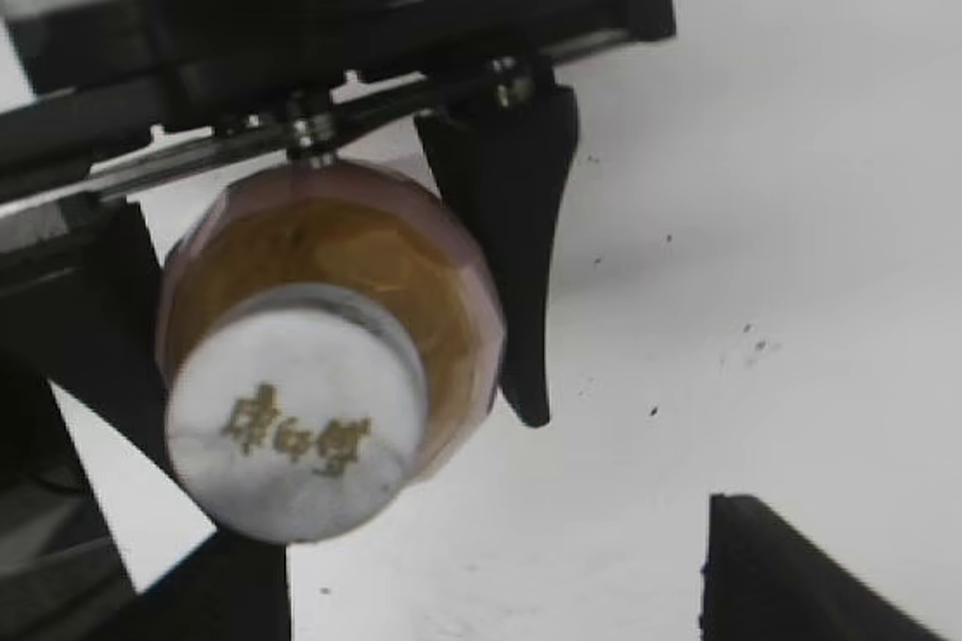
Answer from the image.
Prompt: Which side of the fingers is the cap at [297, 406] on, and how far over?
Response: 1.0 in left

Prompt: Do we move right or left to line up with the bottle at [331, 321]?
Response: left

